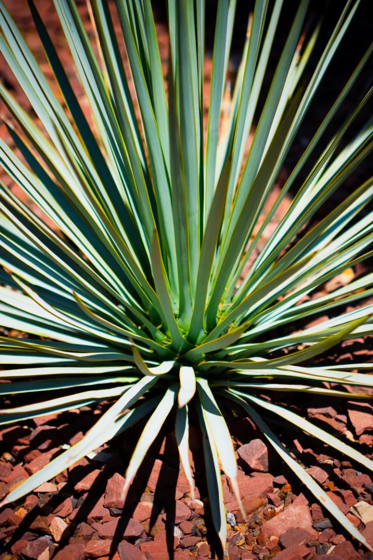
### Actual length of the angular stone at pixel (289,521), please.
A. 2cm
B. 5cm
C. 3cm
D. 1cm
B. 5cm

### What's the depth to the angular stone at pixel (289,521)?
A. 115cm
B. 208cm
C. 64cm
C. 64cm

